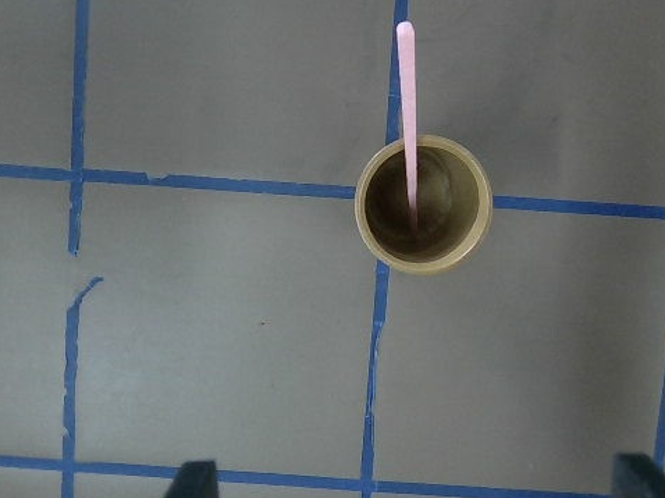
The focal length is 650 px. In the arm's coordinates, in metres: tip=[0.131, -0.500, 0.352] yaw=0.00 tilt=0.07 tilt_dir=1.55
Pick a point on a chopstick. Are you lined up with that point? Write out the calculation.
Chopstick: pixel (409, 113)
Spot straight below the gripper: (379, 294)
Gap right in the image ≈ 0.014 m
Gap up in the image ≈ 0.116 m
Image right, in the arm's axes = (cos(yaw), sin(yaw)) = (cos(0.00), sin(0.00)) = (1.000, 0.000)
Image up, in the arm's axes = (-sin(yaw), cos(yaw)) = (0.000, 1.000)
Move = gap right × image right + gap up × image up = 0.014 × (1.000, 0.000) + 0.116 × (0.000, 1.000) = (0.014, 0.116) m
New position = tip + move = (0.131, -0.500) + (0.014, 0.116) = (0.145, -0.384) m
Length of the move = √(0.014² + 0.116²) = 0.117 m
Lined up (within 0.02 m)? 0.117 ≥ 0.02, so no
